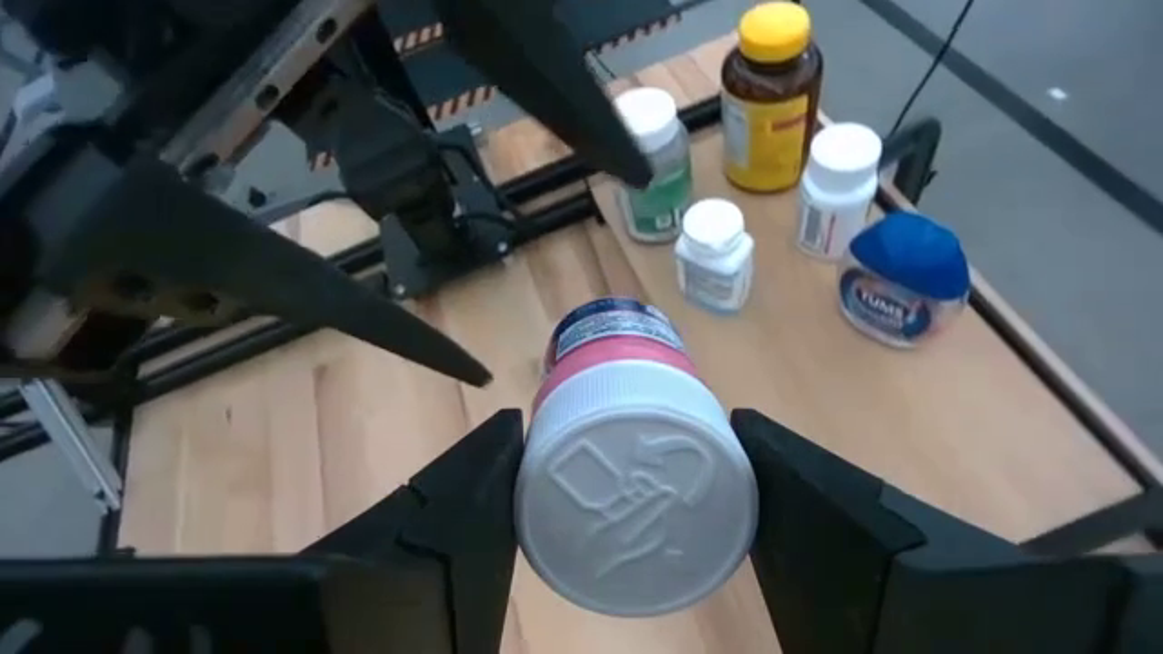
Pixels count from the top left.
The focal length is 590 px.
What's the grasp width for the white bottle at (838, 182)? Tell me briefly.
Approximately 47 millimeters.
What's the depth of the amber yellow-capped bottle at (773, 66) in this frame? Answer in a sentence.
I'd say 416 millimeters.
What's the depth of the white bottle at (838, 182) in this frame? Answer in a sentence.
It's 394 millimeters away.
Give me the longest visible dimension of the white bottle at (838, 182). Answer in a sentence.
I make the white bottle at (838, 182) about 99 millimeters.
